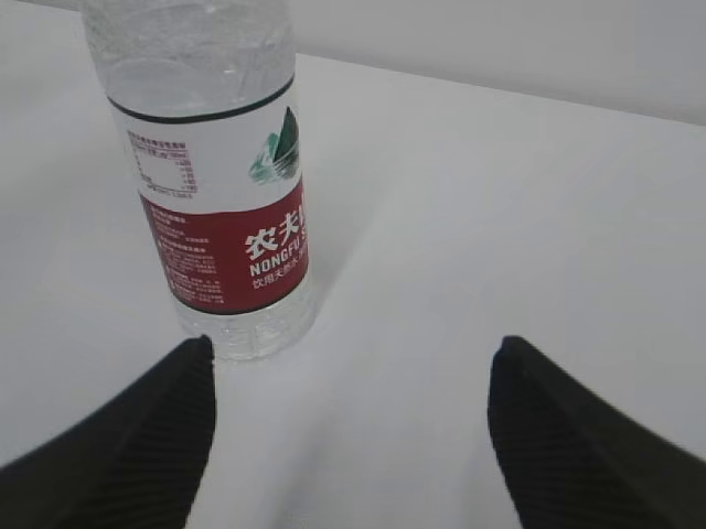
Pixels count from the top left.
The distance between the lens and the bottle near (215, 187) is 17.7 centimeters.
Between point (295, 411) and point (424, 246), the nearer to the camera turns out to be point (295, 411).
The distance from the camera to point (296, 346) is 25.1 centimeters.
